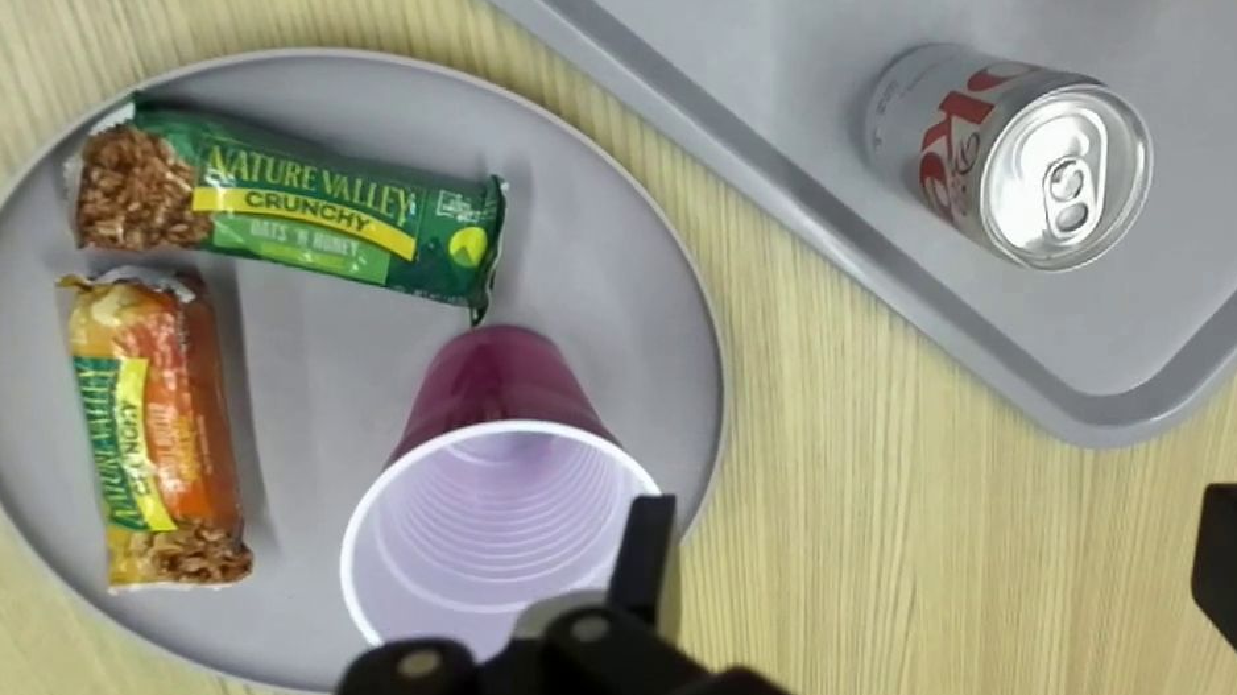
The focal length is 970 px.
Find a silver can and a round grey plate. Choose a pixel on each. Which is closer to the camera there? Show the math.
Silver can: pixel (1016, 144), depth: about 27.3 cm
Round grey plate: pixel (330, 342), depth: about 35.5 cm
Compare the depths: 27.3 < 35.5
Closer to the camera: silver can
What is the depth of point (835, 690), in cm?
49.2
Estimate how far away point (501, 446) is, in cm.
38.9
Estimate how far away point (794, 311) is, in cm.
39.2
